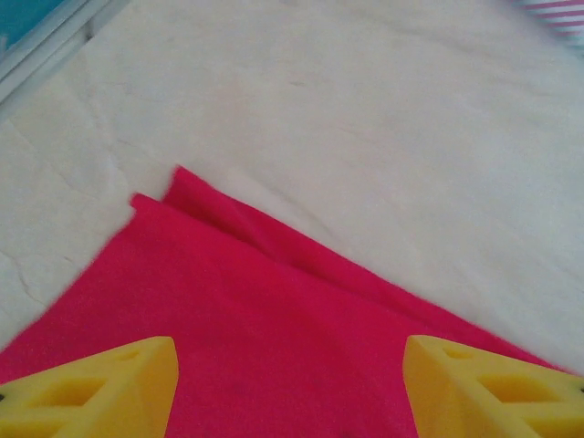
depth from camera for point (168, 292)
Maybe 0.229 metres.

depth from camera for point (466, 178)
Maybe 0.262 metres.

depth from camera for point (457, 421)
Maybe 0.067 metres.

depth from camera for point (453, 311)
Maybe 0.245 metres.

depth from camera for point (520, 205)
Maybe 0.262 metres.

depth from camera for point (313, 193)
Maybe 0.249 metres.

